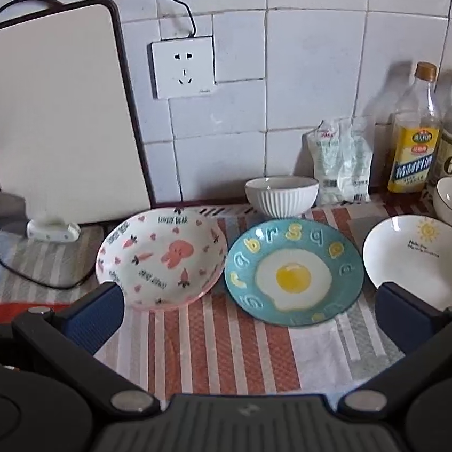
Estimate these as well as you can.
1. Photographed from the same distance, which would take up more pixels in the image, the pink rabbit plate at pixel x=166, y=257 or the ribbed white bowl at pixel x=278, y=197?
the pink rabbit plate
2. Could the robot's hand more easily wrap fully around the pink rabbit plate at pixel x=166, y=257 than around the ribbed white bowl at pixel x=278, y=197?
no
